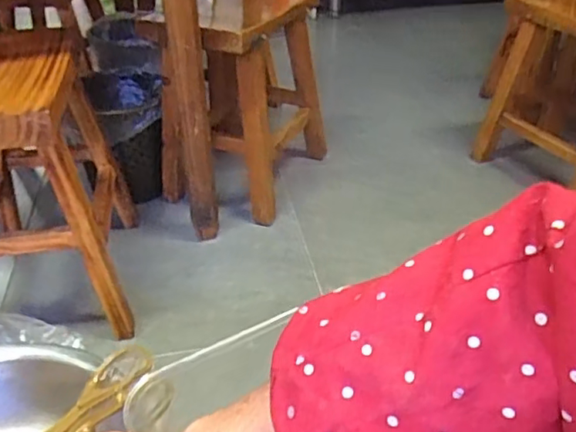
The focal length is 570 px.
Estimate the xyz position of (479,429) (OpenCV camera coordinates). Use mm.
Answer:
(97, 108, 283)

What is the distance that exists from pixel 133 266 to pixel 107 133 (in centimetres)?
27.8

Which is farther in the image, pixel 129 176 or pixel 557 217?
pixel 129 176

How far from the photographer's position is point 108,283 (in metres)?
0.95

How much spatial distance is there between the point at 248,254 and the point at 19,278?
1.501ft

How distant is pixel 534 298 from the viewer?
0.887ft

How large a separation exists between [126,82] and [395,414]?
1.23 meters

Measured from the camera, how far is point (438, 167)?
1465 millimetres

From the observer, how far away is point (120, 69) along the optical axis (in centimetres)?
136.7

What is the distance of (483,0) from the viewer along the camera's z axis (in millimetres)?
2642

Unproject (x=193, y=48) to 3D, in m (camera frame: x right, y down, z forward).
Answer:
(-0.160, -0.288, 1.004)

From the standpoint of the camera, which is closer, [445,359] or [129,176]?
[445,359]

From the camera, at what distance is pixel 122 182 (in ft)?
4.07

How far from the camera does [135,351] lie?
54.6 centimetres

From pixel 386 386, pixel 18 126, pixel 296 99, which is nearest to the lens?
pixel 386 386

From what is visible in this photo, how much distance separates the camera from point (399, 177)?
1.42 m

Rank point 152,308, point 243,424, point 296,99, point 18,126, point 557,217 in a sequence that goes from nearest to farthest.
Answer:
point 557,217 → point 243,424 → point 18,126 → point 152,308 → point 296,99

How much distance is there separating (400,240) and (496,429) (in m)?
0.97

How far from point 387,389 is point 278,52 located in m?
1.50

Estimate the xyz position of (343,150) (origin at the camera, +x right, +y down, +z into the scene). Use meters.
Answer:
(0.149, -0.173, 1.507)

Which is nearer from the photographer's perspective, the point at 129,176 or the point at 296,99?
the point at 129,176

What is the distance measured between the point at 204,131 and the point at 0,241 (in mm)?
399

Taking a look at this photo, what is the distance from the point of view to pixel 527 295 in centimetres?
27.1
